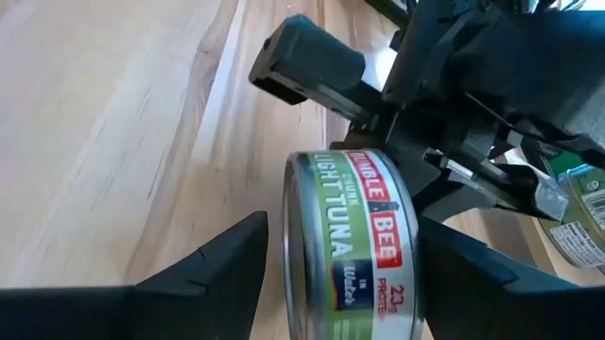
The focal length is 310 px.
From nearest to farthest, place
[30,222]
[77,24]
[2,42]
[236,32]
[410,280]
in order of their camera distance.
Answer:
1. [410,280]
2. [30,222]
3. [2,42]
4. [77,24]
5. [236,32]

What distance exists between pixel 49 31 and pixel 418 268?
19.2 cm

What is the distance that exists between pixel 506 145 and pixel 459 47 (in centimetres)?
5.6

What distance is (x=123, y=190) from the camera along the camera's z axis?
0.133 metres

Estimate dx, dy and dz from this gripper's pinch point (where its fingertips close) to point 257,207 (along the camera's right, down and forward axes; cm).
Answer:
(-3.7, 0.1, 5.9)

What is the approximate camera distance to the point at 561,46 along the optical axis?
0.093 m

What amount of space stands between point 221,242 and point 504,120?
11.2 centimetres

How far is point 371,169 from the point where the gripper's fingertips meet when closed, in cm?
2.6

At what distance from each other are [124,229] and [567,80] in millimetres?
166

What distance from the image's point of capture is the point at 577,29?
0.298 ft

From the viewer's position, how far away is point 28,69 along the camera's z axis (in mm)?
134

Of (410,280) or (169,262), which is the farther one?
(169,262)

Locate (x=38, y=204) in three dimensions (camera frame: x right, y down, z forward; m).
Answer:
(-0.100, 0.013, 0.114)

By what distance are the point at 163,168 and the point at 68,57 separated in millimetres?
70

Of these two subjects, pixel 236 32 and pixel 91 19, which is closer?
pixel 91 19

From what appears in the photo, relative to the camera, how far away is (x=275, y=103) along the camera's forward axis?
8.50 inches

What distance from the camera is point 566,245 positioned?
260 mm

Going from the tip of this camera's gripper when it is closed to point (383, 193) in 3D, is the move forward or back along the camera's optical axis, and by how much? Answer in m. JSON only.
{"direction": "back", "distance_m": 0.020}

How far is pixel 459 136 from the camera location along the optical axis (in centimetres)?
12.6

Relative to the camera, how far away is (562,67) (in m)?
0.092

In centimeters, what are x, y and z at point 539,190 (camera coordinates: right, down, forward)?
(11.9, 1.0, 15.5)

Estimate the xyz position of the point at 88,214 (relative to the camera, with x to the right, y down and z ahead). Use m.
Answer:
(-0.087, 0.018, 0.122)

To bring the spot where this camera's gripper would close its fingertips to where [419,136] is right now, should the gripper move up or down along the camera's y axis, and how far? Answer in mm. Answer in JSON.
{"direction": "up", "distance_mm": 33}

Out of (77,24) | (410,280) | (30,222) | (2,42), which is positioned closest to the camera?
(410,280)

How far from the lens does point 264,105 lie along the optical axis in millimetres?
208

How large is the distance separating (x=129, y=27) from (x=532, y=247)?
1.129 ft

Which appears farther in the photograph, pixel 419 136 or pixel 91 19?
pixel 91 19
